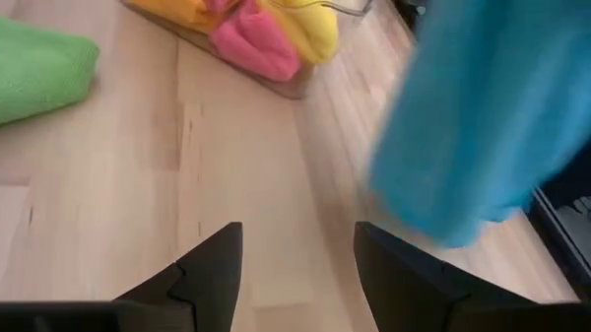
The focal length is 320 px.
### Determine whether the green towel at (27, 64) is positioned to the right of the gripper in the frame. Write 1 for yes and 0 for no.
0

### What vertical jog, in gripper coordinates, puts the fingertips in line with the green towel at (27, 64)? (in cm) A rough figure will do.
Up: 5 centimeters.

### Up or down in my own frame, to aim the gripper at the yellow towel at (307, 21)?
Up.

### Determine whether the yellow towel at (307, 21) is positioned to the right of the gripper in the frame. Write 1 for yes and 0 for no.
1

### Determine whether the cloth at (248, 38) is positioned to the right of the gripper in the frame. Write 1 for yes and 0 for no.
0

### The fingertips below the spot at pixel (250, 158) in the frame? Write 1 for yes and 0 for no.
1.

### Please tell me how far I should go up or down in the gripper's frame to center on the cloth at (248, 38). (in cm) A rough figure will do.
Up: 7 centimeters.

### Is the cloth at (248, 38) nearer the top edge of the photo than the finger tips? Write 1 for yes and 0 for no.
1.

